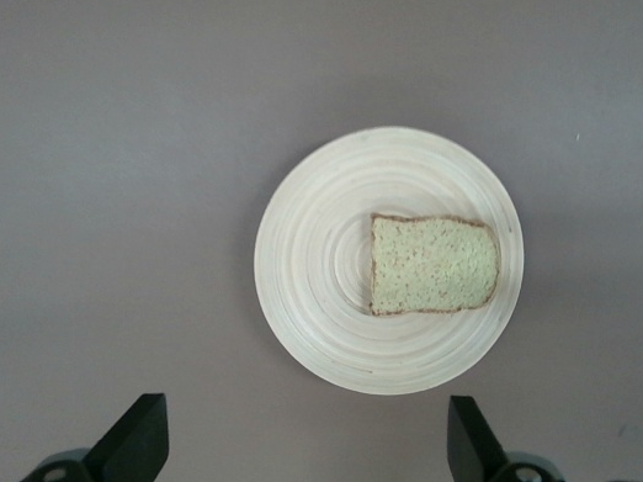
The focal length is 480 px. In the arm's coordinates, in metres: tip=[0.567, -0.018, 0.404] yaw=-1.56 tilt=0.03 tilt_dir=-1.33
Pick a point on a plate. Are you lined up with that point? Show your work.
Plate: at (309, 275)
Going straight down, the gripper lands at: (320, 269)
Gap right in the image ≈ -0.012 m
Gap up in the image ≈ -0.007 m
Image right, in the arm's axes = (cos(yaw), sin(yaw)) = (cos(-1.56), sin(-1.56)) = (0.011, -1.000)
Image up, in the arm's axes = (-sin(yaw), cos(yaw)) = (1.000, 0.011)
Move = gap right × image right + gap up × image up = -0.012 × (0.011, -1.000) + (-0.007) × (1.000, 0.011) = (-0.007, 0.012) m
Target = tip + move = (0.567, -0.018) + (-0.007, 0.012) = (0.560, -0.006) m
Length of the move = √((-0.007)² + 0.012²) = 0.014 m
Lined up (within 0.02 m)? 0.014 < 0.02, so yes
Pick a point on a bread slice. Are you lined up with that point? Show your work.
Bread slice: at (434, 265)
Going straight down, the gripper lands at: (320, 269)
Gap right in the image ≈ 0.129 m
Gap up in the image ≈ 0.004 m
Image right, in the arm's axes = (cos(yaw), sin(yaw)) = (cos(-1.56), sin(-1.56)) = (0.011, -1.000)
Image up, in the arm's axes = (-sin(yaw), cos(yaw)) = (1.000, 0.011)
Move = gap right × image right + gap up × image up = 0.129 × (0.011, -1.000) + 0.004 × (1.000, 0.011) = (0.005, -0.129) m
Target = tip + move = (0.567, -0.018) + (0.005, -0.129) = (0.572, -0.147) m
Length of the move = √(0.005² + (-0.129)²) = 0.129 m
Lined up (within 0.02 m)? 0.129 ≥ 0.02, so no
